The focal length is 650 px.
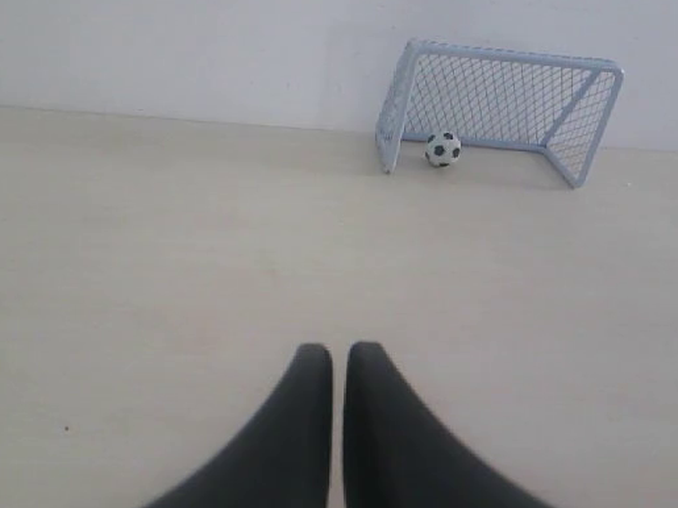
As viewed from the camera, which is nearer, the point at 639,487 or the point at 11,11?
the point at 639,487

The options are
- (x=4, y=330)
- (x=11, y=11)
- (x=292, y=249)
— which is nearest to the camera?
(x=4, y=330)

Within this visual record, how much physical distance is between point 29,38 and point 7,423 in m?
0.426

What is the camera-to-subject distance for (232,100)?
26.68 inches

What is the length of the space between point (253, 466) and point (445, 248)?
0.466 metres

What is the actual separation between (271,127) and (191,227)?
223 mm

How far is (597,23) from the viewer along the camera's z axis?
673 millimetres

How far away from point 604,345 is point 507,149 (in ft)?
1.076

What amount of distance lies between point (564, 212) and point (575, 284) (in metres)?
0.123

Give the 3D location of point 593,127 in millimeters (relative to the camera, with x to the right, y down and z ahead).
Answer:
(258, -129, 661)

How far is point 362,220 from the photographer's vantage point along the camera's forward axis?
1.805ft

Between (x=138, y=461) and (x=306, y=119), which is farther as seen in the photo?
(x=306, y=119)

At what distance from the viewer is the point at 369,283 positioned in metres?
0.475

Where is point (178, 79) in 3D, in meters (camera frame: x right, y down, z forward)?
(-0.163, -0.177, 0.661)

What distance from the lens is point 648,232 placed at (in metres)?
0.595

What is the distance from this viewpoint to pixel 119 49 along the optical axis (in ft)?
2.094

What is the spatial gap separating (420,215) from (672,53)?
14.36 inches

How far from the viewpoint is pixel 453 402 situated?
0.385 meters

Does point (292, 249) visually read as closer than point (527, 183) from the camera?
Yes

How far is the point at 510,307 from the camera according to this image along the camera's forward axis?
46.9 cm

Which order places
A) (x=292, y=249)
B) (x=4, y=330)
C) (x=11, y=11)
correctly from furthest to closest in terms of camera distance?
(x=11, y=11) → (x=292, y=249) → (x=4, y=330)

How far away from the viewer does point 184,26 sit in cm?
63.2

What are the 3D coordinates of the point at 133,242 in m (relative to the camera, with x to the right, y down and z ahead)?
(-0.153, -0.008, 0.484)
